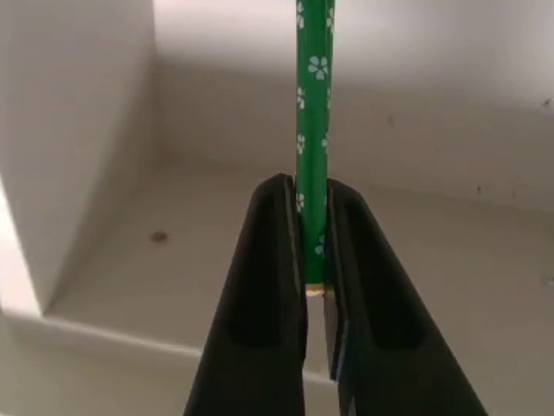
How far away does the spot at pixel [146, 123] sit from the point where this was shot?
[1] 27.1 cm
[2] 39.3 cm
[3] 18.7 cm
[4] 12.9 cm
1
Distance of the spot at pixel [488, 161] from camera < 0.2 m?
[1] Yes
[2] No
2
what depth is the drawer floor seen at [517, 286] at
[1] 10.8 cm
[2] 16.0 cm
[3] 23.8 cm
3
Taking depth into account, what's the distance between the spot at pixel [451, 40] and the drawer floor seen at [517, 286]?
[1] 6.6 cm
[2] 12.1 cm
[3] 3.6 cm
2
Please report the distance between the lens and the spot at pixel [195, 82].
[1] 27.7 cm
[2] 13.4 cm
1
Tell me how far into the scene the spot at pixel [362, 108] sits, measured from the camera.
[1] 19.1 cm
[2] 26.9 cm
2
